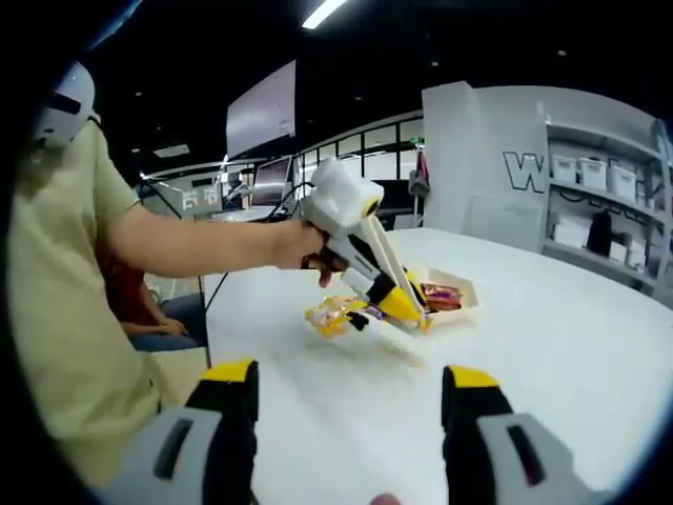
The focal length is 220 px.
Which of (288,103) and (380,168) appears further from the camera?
(380,168)

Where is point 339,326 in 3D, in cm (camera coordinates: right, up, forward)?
(-1.1, -9.6, 32.8)

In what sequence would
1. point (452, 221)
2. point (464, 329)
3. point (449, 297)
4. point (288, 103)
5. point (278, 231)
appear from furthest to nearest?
point (452, 221)
point (288, 103)
point (449, 297)
point (464, 329)
point (278, 231)

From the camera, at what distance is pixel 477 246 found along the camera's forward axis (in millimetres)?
860

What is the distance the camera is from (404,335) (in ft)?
1.021

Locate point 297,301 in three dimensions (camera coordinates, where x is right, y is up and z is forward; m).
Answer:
(-0.095, -0.073, 0.415)

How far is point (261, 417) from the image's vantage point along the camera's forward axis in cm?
17.0

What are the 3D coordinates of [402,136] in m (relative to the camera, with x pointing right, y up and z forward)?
(0.974, 2.219, 3.312)

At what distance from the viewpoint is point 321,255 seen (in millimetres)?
254

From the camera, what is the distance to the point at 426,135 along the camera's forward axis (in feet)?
7.730

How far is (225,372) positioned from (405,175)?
3.925 metres

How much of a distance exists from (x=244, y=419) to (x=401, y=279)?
0.765 ft

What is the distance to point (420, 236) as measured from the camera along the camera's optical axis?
3.431ft

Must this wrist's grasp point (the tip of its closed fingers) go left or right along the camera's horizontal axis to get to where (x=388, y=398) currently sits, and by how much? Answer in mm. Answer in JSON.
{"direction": "right", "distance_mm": 34}

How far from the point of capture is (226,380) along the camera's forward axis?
0.262 feet

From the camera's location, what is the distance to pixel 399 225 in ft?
8.867

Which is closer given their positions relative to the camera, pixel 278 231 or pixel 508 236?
pixel 278 231

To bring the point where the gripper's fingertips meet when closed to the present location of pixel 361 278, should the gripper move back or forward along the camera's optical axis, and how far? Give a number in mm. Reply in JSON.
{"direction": "forward", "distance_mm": 100}

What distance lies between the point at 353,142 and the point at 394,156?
116.9cm

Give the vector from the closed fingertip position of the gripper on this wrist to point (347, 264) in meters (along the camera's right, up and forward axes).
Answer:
(-0.010, 0.054, 0.106)

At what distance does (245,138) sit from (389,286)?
0.999m

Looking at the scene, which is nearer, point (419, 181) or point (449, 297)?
point (449, 297)

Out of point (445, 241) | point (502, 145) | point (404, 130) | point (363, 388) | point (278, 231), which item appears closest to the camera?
point (363, 388)

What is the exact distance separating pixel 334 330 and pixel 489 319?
0.901 ft

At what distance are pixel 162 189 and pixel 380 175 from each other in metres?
5.062

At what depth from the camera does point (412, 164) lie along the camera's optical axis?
131.37 inches

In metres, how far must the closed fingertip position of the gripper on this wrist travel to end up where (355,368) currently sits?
0.140
